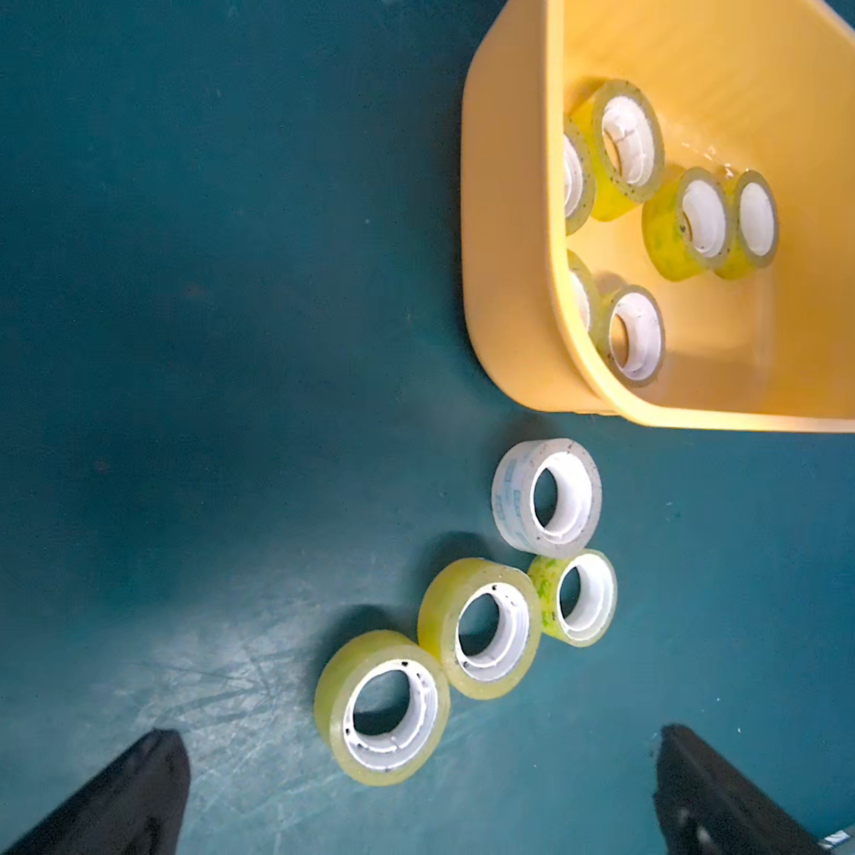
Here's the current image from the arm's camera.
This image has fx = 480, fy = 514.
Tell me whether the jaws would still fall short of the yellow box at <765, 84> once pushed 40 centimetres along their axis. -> no
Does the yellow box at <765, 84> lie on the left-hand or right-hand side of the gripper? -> right
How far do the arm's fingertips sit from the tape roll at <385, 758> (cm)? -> roughly 8.1 centimetres
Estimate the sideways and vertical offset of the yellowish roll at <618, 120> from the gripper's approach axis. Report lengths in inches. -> right 3.4 inches / up 4.6 inches
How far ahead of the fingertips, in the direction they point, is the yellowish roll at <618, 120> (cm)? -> roughly 18.5 centimetres
